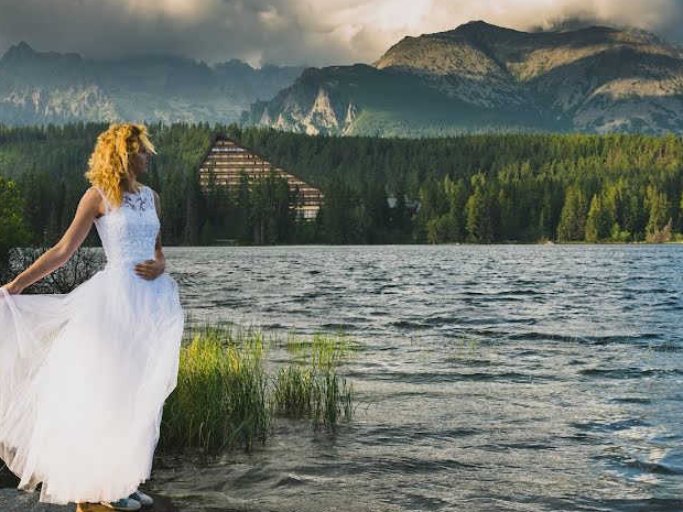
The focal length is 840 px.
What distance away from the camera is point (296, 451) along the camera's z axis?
1233cm

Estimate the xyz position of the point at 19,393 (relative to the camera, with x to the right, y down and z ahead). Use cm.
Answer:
(-262, 112, 671)

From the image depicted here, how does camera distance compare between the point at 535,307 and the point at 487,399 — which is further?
the point at 535,307

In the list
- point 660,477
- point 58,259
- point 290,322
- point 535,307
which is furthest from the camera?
point 535,307

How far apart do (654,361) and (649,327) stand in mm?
8546

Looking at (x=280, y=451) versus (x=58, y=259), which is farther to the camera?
(x=280, y=451)

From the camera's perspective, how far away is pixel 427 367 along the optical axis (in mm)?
20797

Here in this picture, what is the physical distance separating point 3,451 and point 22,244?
1958 centimetres

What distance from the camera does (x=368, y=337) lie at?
1034 inches

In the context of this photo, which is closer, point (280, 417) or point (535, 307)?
point (280, 417)

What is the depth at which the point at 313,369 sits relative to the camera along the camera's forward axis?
15914 mm

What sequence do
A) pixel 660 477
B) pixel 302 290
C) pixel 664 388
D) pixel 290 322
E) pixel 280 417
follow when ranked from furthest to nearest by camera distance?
pixel 302 290 → pixel 290 322 → pixel 664 388 → pixel 280 417 → pixel 660 477

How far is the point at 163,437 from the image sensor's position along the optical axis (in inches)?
459

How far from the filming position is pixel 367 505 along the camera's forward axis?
9.71 metres

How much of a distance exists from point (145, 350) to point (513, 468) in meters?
6.66

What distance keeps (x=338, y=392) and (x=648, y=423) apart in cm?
569

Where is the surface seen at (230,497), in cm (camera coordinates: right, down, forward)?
(-131, 286, 980)

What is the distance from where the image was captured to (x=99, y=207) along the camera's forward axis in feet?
22.2

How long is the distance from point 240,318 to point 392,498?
2084cm

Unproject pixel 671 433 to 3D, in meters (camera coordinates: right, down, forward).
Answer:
(5.59, 3.01, 14.18)

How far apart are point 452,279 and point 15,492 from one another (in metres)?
52.1

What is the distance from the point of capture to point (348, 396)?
15017 millimetres

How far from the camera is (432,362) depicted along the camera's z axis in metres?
21.5
